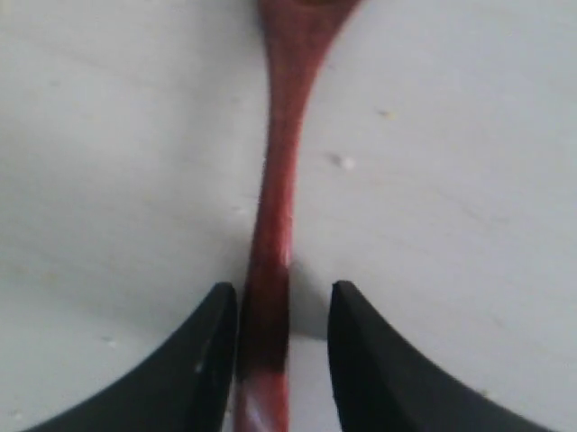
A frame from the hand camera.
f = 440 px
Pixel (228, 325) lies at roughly 101 millimetres from the camera.
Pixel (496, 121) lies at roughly 126 millimetres from the camera.
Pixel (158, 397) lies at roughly 67 millimetres from the camera.
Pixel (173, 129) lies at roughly 126 millimetres from the camera.
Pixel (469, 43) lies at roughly 125 millimetres from the camera.
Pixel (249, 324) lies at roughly 119 millimetres from the camera.
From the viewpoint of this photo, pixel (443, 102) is 126 millimetres away.
